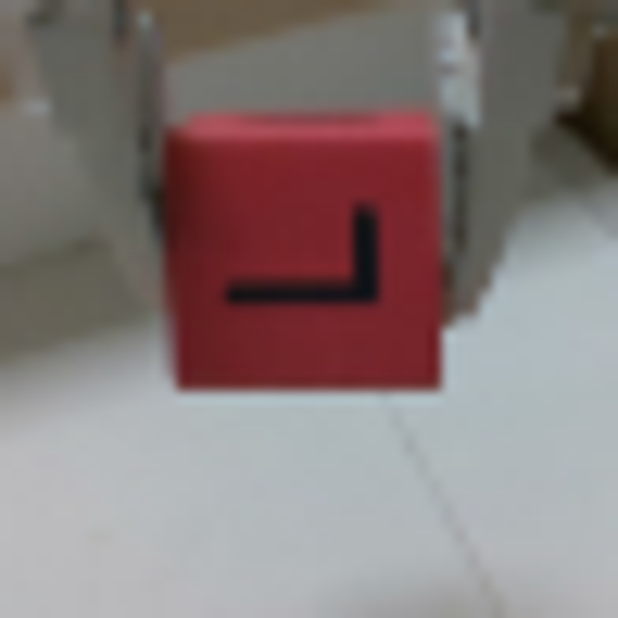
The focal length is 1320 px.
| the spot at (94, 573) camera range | 26.9 cm |
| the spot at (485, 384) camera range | 29.7 cm |
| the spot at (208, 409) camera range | 30.2 cm |
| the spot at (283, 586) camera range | 26.0 cm |
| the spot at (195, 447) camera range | 29.3 cm |
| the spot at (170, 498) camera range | 28.2 cm |
